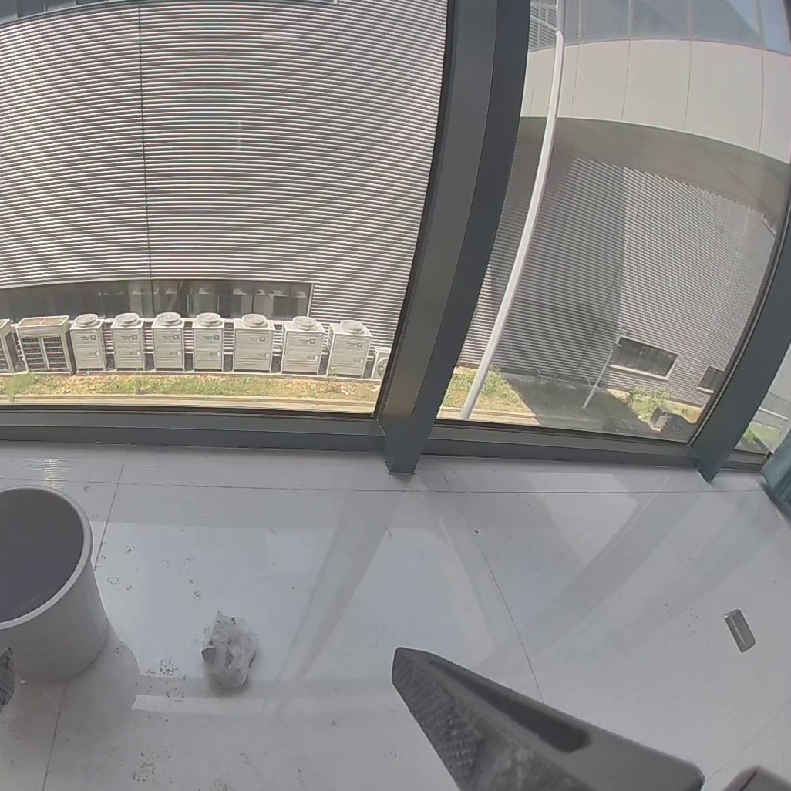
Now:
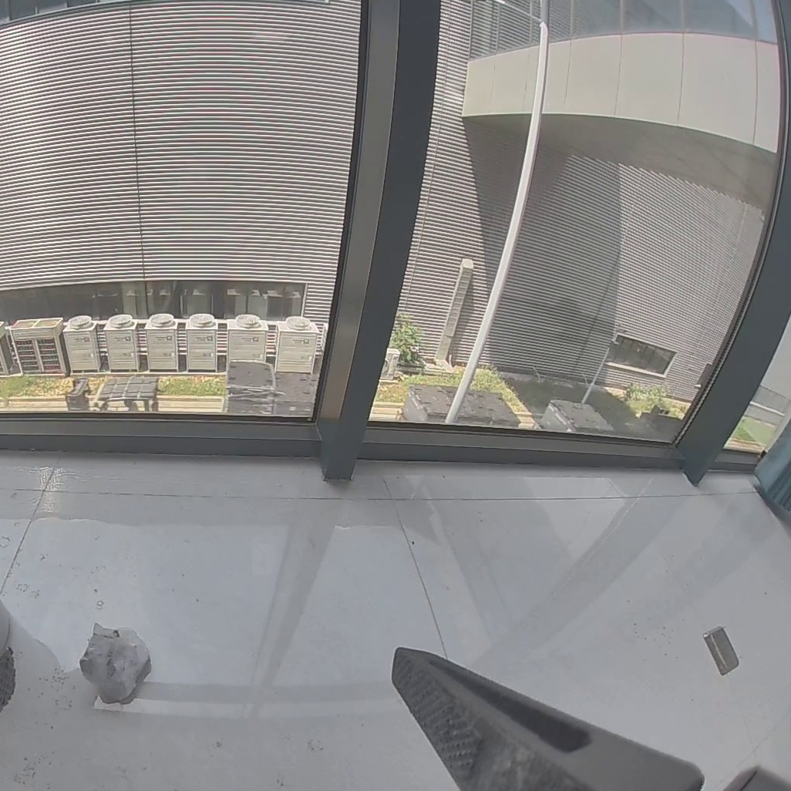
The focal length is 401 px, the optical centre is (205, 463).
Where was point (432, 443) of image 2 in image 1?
[476, 439]
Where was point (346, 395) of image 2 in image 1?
[419, 393]
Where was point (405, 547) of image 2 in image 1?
[467, 535]
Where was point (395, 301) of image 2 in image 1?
[471, 306]
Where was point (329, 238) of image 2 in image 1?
[404, 242]
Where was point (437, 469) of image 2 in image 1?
[485, 464]
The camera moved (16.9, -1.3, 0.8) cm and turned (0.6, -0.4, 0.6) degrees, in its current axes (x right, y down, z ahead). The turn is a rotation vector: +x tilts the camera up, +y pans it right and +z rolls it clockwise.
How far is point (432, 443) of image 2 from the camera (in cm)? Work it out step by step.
In image 1: (476, 439)
Lens distortion: too large to triangulate
Depth ≈ 92.8 cm
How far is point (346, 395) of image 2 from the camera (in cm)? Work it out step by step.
In image 1: (419, 393)
Lens distortion: too large to triangulate
Depth ≈ 76.0 cm
